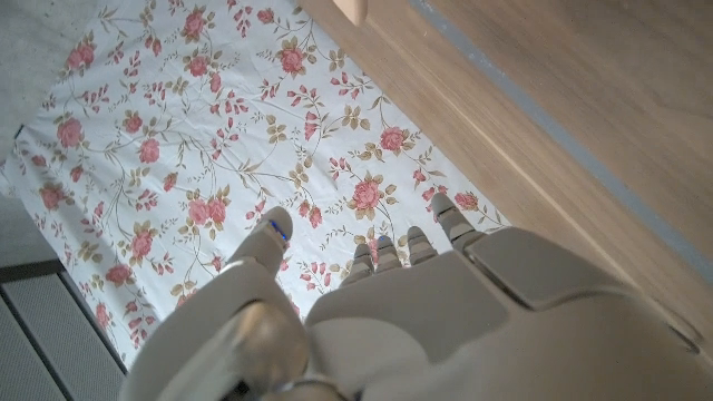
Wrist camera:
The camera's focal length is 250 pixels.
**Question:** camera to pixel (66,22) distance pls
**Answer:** Around 0.718 metres.

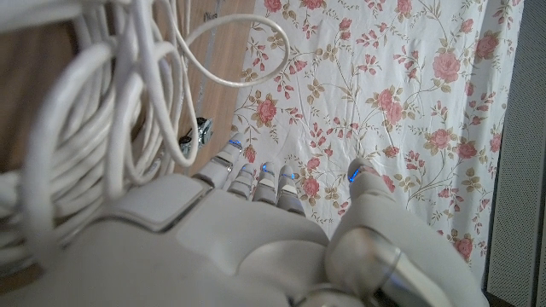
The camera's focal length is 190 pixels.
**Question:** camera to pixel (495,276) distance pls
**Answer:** Around 1.095 metres.

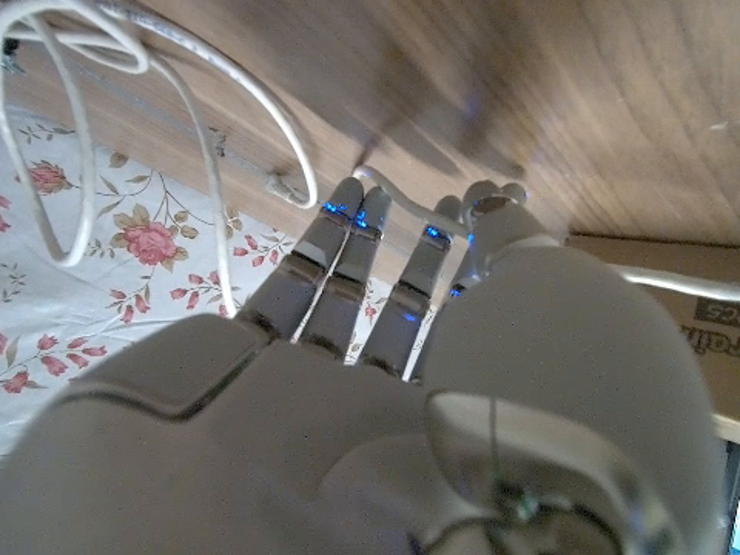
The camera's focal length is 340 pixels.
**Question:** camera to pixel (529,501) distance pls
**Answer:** Around 0.047 metres.

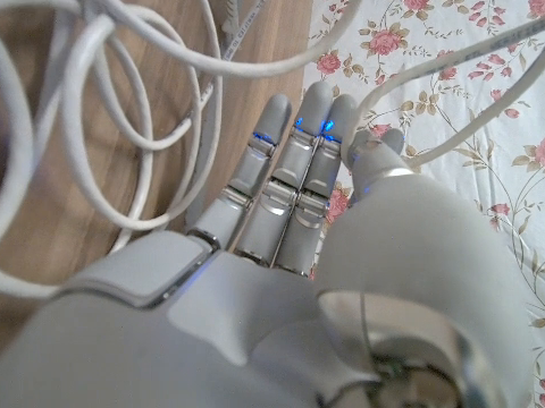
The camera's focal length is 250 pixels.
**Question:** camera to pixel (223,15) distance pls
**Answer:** Around 0.221 metres.

